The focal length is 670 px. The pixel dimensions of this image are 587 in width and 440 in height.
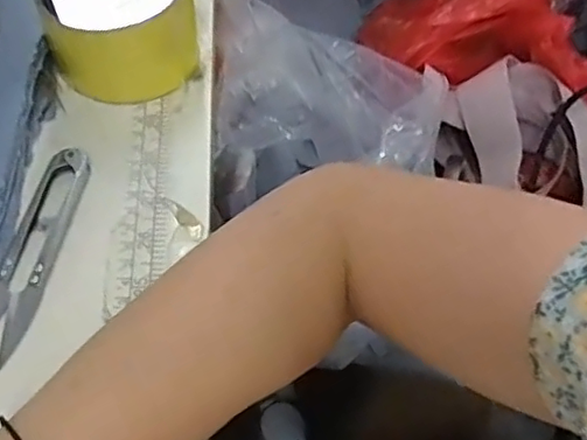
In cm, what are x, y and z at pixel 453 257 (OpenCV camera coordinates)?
(6.0, 1.4, 26.1)

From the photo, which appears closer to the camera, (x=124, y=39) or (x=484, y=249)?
(x=484, y=249)

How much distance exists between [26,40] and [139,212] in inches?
4.67

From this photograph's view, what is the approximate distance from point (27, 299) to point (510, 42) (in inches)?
16.38

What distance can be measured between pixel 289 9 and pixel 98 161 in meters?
0.30

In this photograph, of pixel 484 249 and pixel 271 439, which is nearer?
pixel 484 249

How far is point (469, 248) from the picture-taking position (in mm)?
257

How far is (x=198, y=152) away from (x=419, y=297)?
15.4 centimetres

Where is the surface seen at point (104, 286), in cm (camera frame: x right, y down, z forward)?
(-9.2, 3.2, 31.9)

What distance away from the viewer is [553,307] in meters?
0.22

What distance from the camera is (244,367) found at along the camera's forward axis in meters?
0.27

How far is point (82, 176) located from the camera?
1.128ft

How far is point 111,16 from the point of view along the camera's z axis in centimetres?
36.4

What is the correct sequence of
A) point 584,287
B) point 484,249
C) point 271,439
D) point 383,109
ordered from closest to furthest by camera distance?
point 584,287, point 484,249, point 383,109, point 271,439

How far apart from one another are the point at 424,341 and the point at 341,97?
22.7cm

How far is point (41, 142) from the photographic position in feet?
1.17

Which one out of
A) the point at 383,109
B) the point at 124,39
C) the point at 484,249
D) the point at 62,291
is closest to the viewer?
the point at 484,249

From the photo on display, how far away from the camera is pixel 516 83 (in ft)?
1.76

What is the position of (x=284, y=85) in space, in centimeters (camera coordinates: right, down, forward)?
(-0.7, -9.2, 45.7)

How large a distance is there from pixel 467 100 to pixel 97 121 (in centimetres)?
30.3

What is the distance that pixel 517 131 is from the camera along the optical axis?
0.53m

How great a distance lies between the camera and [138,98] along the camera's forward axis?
0.38 m

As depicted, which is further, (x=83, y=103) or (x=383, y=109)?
(x=383, y=109)
